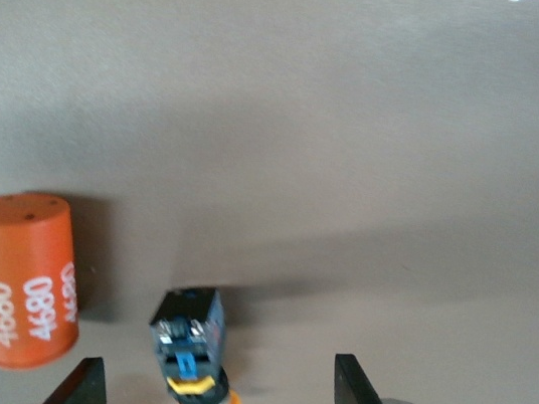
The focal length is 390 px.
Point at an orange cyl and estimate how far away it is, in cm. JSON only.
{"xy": [18, 242], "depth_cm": 17.3}
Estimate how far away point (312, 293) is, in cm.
21.1
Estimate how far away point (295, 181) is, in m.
0.189
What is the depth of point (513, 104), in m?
0.168
